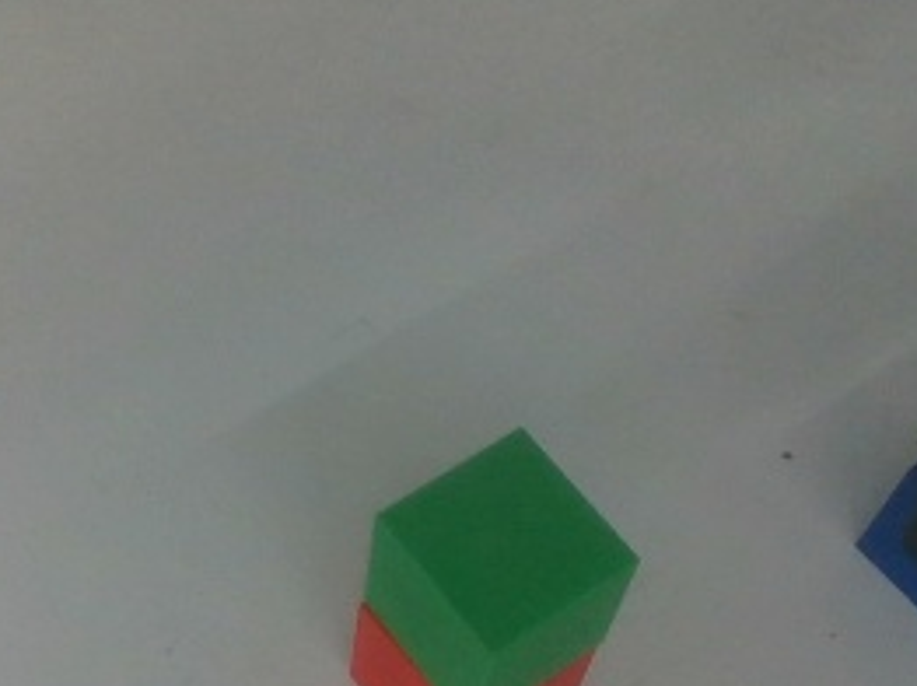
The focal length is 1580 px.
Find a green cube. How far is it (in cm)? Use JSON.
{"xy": [502, 568], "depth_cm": 39.0}
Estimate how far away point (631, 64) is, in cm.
66.6
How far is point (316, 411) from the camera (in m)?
0.570
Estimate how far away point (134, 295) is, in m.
0.599
